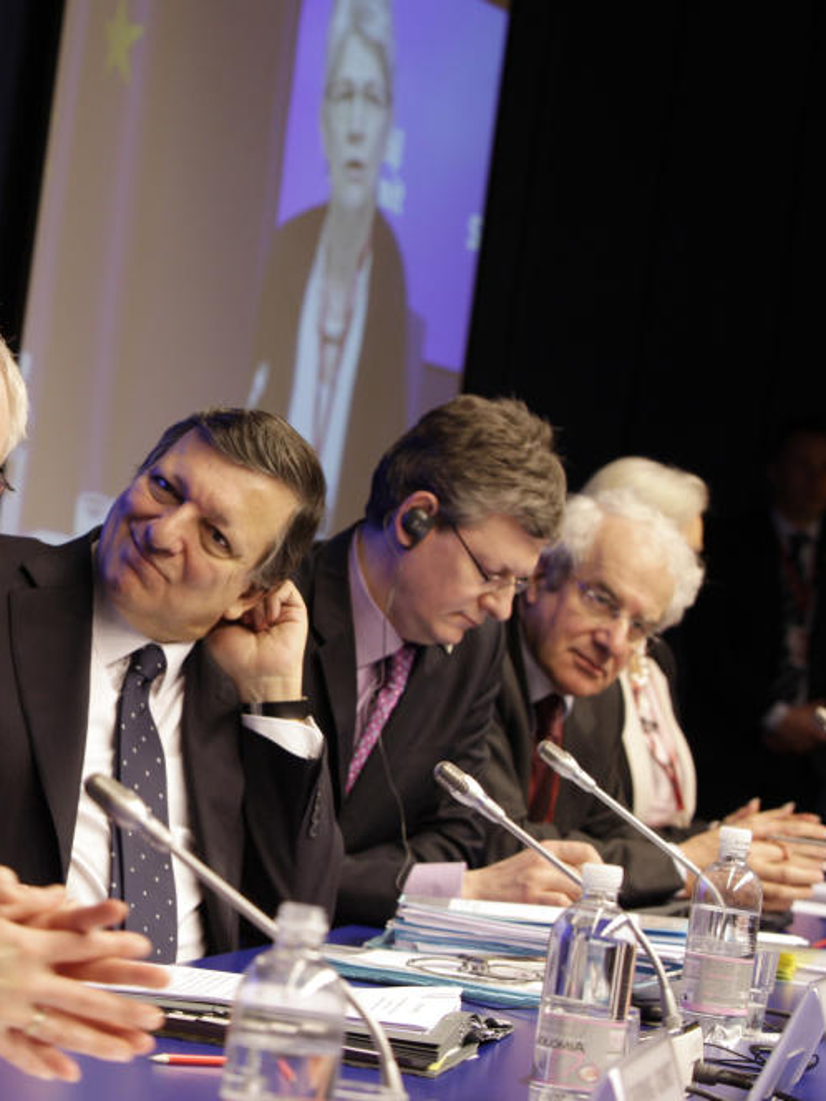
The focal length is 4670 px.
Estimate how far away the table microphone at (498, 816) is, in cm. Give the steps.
Edges: (439, 762), (683, 1025)
True size across the line of sight: about 28.3 cm
Size in the image = sqrt((683 - 439)^2 + (1025 - 762)^2) = 359 px
Distance from the camera = focal length * true size / size in the image = 4670 * 28.3 / 359 = 368.1 cm
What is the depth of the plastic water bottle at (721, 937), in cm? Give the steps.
Edges: (733, 826), (711, 1043)
True size across the line of sight: about 18.0 cm
Size in the image = sqrt((733 - 711)^2 + (1043 - 826)^2) = 218 px
Distance from the camera = focal length * true size / size in the image = 4670 * 18.0 / 218 = 385.6 cm
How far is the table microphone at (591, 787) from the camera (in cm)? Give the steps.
Edges: (538, 743), (723, 900)
True size across the line of sight: about 19.8 cm
Size in the image = sqrt((723 - 538)^2 + (900 - 743)^2) = 243 px
Distance from the camera = focal length * true size / size in the image = 4670 * 19.8 / 243 = 380.5 cm
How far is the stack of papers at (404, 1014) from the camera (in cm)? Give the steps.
Edges: (125, 994), (505, 1025)
True size across the line of sight: about 28.8 cm
Size in the image = sqrt((505 - 125)^2 + (1025 - 994)^2) = 381 px
Distance from the camera = focal length * true size / size in the image = 4670 * 28.8 / 381 = 353.0 cm
